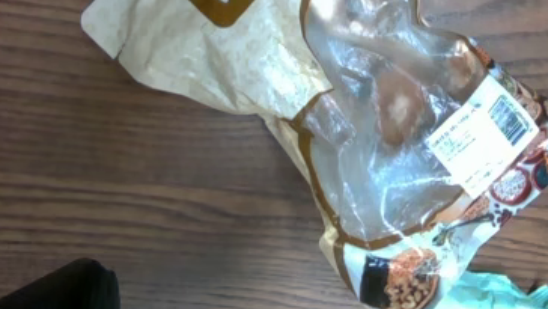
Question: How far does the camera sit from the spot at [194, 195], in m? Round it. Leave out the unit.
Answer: 0.26

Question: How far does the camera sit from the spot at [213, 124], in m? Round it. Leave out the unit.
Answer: 0.26

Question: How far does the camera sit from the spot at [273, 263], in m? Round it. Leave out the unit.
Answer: 0.27

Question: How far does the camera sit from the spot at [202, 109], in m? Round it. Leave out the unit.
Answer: 0.25

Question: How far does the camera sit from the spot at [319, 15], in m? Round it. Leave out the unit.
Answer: 0.22

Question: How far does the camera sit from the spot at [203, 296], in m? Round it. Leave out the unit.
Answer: 0.27

